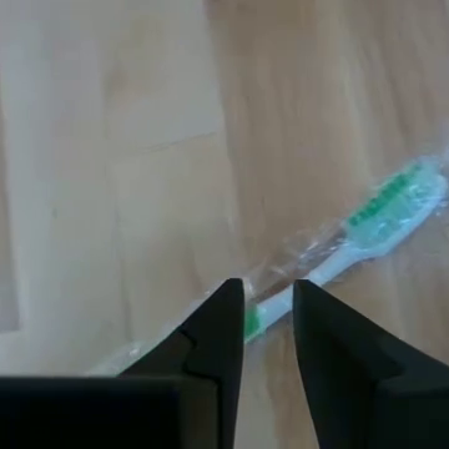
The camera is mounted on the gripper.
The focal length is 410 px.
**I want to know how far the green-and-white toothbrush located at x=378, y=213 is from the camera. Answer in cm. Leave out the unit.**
12.0

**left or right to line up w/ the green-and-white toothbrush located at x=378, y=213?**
right

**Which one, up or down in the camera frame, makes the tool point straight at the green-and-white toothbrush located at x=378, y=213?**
up

